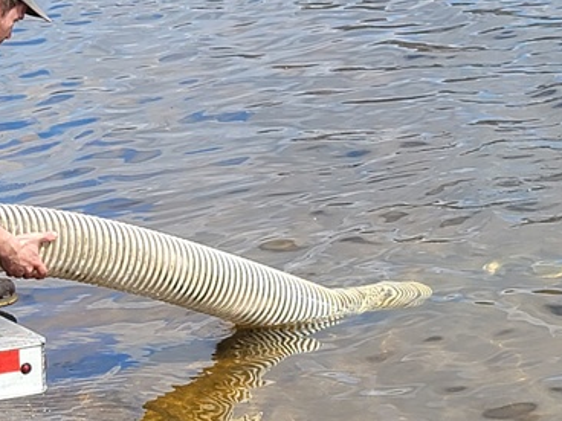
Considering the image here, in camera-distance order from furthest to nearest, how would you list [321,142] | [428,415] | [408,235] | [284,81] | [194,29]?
[194,29], [284,81], [321,142], [408,235], [428,415]

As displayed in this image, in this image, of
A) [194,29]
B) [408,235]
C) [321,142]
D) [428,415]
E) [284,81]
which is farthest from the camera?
[194,29]

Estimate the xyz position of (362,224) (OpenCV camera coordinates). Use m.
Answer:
(0.44, 0.08, 8.83)

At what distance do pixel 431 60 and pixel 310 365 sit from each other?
6.21 m

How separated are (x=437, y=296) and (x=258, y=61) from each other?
6030 mm

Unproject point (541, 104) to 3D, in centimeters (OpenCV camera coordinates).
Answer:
(175, -71, 1096)

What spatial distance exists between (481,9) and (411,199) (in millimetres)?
5563

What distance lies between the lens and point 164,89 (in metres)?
12.6

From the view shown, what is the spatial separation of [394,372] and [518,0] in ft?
27.5

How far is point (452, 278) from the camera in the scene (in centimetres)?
784

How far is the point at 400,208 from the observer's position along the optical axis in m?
9.07

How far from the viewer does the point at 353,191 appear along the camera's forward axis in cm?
945

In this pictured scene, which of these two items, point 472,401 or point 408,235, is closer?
point 472,401

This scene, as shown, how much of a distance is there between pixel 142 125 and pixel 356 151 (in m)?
1.88

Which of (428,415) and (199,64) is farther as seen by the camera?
(199,64)

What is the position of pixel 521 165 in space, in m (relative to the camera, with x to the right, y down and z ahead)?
(1.42, -0.27, 9.61)

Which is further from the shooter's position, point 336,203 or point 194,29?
point 194,29

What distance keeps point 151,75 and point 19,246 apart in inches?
293

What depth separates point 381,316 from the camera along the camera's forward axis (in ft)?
24.3

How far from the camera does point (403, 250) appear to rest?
8367 millimetres

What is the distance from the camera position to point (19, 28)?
16005mm

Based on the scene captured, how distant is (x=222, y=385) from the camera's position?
677 centimetres

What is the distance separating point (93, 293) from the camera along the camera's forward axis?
318 inches
